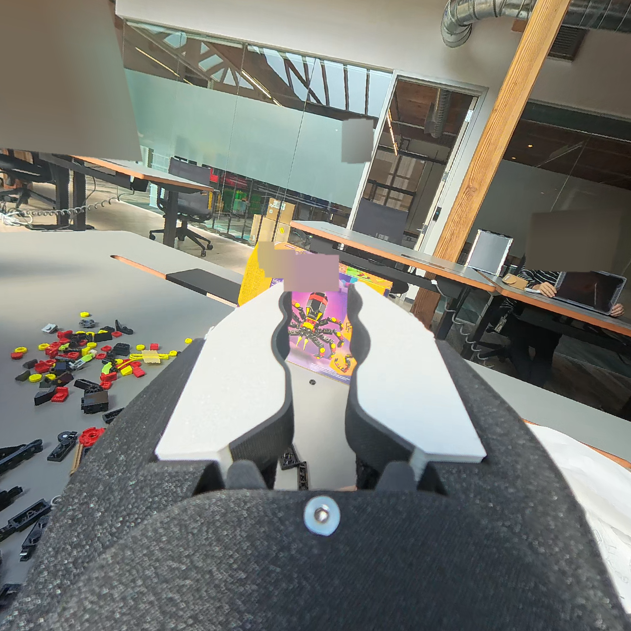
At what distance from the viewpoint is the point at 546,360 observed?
2.033 meters

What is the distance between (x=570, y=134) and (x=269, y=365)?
428.6cm

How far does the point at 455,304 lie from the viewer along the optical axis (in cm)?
192.8

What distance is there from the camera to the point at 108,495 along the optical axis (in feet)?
0.185

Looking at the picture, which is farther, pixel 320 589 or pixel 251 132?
pixel 251 132

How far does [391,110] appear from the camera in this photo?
344.3 cm

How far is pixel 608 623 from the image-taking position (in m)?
0.042

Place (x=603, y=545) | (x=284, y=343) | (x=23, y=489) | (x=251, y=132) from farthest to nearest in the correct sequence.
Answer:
1. (x=251, y=132)
2. (x=603, y=545)
3. (x=23, y=489)
4. (x=284, y=343)

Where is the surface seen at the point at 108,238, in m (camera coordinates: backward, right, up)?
(-0.674, -0.462, 0.175)

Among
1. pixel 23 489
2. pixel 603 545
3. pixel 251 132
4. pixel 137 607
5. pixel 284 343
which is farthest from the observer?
pixel 251 132

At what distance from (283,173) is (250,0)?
1.890 meters

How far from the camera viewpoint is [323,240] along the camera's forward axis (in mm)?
1818

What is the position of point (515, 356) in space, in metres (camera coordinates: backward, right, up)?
(-2.143, 1.455, -0.295)

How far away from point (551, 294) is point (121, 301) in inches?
84.49

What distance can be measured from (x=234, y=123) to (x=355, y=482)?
472.2 centimetres

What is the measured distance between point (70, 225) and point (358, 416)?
147.44 inches

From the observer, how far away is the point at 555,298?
5.736 feet

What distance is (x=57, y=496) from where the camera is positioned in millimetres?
190

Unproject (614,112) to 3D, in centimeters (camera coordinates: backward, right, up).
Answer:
(-274.3, 286.2, 194.2)

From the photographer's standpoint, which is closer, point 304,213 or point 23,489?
point 23,489

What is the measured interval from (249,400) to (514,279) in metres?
2.060

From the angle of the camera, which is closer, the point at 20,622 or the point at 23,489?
the point at 20,622

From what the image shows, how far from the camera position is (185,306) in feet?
1.567
